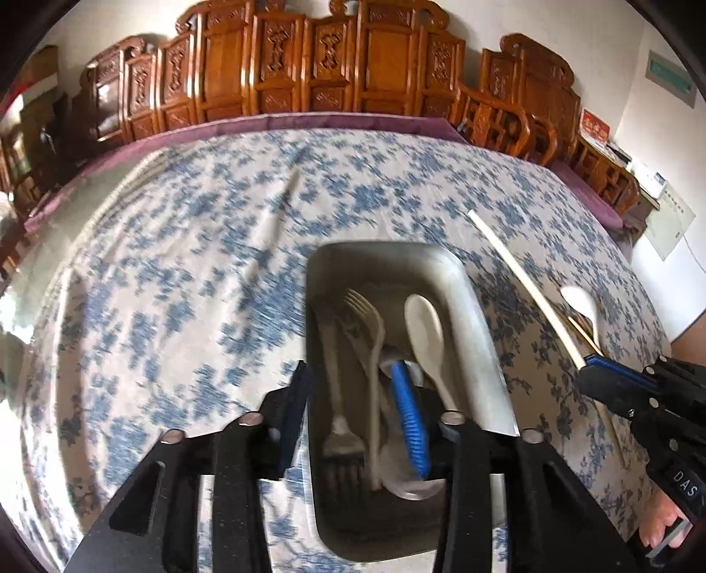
Question: Tell me how far it is between the white spoon at (426, 335) and the spot at (434, 452). A rough figure will do. Reply in plain English.
Answer: The segment joining the white spoon at (426, 335) and the spot at (434, 452) has a length of 6 inches.

Question: Estimate the distance between the camera and the white spoon at (426, 335). A rough figure will do. Reply in plain English.
Answer: Measured from the camera, the white spoon at (426, 335) is 8 inches away.

Question: camera to the spot at (208, 125) distance pls
A rough figure will do. Reply in plain English.
Answer: In camera coordinates, the spot at (208, 125) has a depth of 34 inches.

Question: Need depth of the spot at (467, 398) from the camera. A rough figure will do. Reply in plain English.
Answer: In this image, the depth of the spot at (467, 398) is roughly 7 inches.

Question: Does the spot at (282, 244) appear deeper in the image than the spot at (246, 152)? True or false?
Answer: false

Question: Which object lies further away from the lens, the spot at (377, 485) or the spot at (461, 316)? Reply in plain English.
Answer: Between the spot at (377, 485) and the spot at (461, 316), the greater distance from the camera belongs to the spot at (461, 316).

Question: The spot at (208, 125) from the spot at (467, 398), distance? A rough figure will do. Reply in plain English.
Answer: The direct distance between the spot at (208, 125) and the spot at (467, 398) works out to 50 inches.

